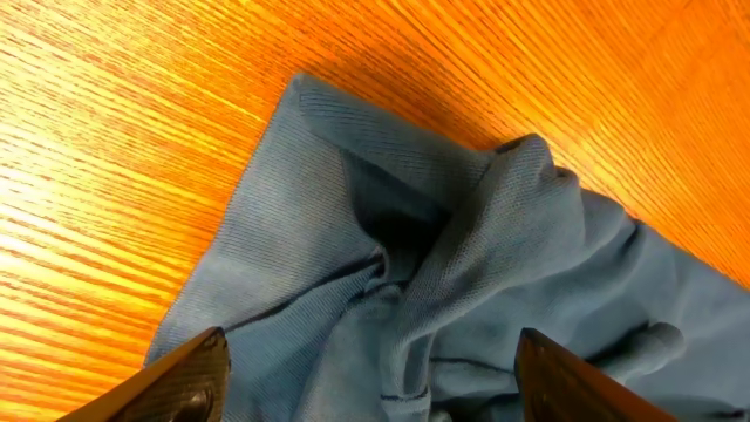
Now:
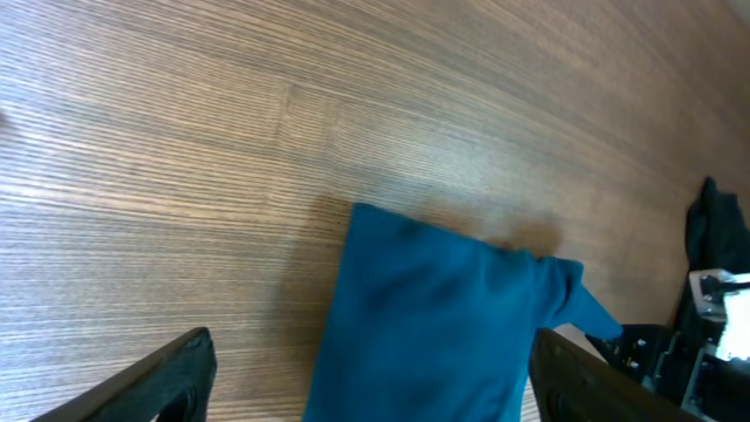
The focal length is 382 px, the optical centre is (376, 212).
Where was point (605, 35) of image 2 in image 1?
out of view
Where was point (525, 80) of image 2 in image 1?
out of view
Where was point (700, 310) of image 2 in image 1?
out of view
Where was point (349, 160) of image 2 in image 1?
[686, 117]
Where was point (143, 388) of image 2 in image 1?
on the gripper
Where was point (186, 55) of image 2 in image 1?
out of view
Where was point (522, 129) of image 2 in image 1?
out of view
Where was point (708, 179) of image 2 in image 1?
out of view
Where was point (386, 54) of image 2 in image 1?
out of view
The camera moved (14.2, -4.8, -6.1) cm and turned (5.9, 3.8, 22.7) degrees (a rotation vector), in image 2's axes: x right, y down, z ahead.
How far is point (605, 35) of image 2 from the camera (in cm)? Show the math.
In image 1: out of view, so can't triangulate
Depth ~ 39.8 cm
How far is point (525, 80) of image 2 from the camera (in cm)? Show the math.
In image 1: out of view, so can't triangulate
Depth ~ 35.2 cm
